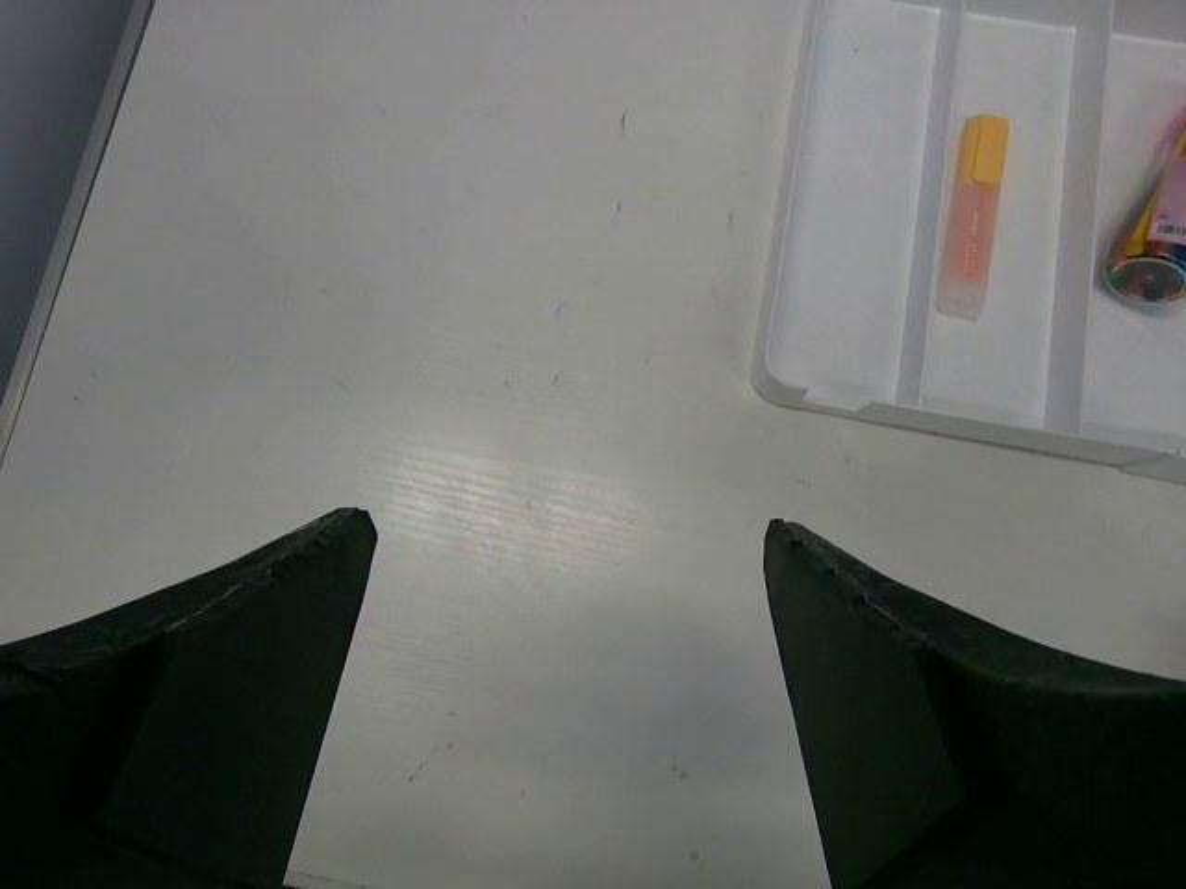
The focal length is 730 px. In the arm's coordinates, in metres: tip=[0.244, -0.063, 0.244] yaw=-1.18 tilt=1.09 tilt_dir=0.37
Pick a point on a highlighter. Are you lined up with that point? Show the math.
Highlighter: at (986, 134)
Going straight down, the gripper lands at: (572, 575)
Offset right in the picture ~ 0.228 m
Offset up in the picture ~ 0.242 m
Picture right, in the arm's axes = (cos(yaw), sin(yaw)) = (cos(-1.18), sin(-1.18)) = (0.381, -0.925)
Picture up, in the arm's axes = (-sin(yaw), cos(yaw)) = (0.925, 0.381)
Move = offset right * picture right + offset up * picture up = 0.228 * (0.381, -0.925) + 0.242 * (0.925, 0.381) = (0.311, -0.119) m
Goal = tip + move = (0.244, -0.063) + (0.311, -0.119) = (0.555, -0.182) m
Length of the move = sqrt(0.311**2 + (-0.119)**2) = 0.333 m
Lined up (within 0.02 m)? 0.333 >= 0.02, so no
